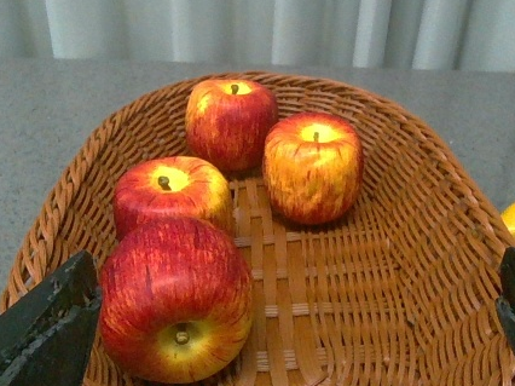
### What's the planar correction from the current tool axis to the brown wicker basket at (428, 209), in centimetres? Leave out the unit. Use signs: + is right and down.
[10.2, 10.5]

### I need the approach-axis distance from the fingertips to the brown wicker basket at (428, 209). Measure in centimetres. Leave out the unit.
15.8

